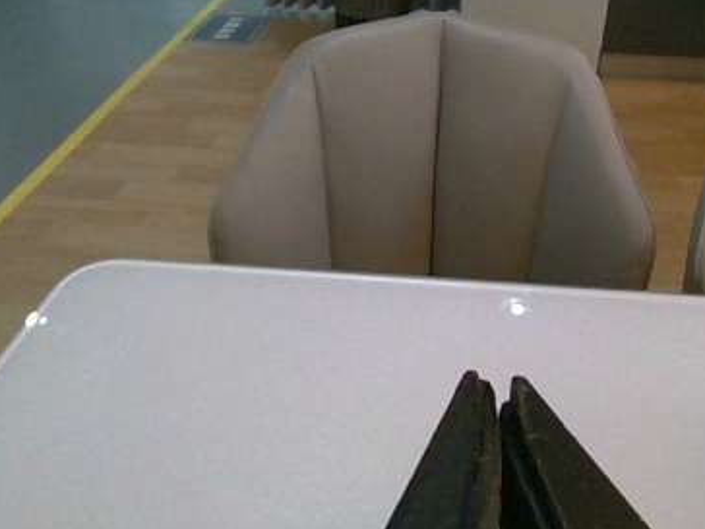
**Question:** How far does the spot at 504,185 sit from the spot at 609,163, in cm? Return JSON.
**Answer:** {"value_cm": 12}

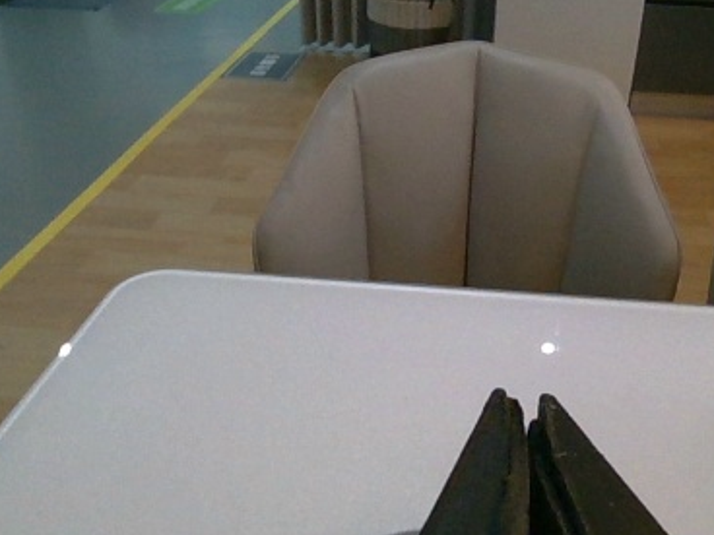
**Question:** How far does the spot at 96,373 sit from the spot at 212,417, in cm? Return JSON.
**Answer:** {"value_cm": 13}

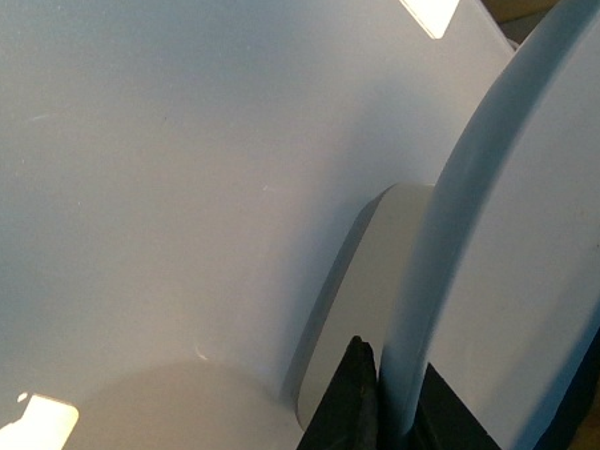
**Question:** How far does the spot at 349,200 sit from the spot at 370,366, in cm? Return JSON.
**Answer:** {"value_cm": 40}

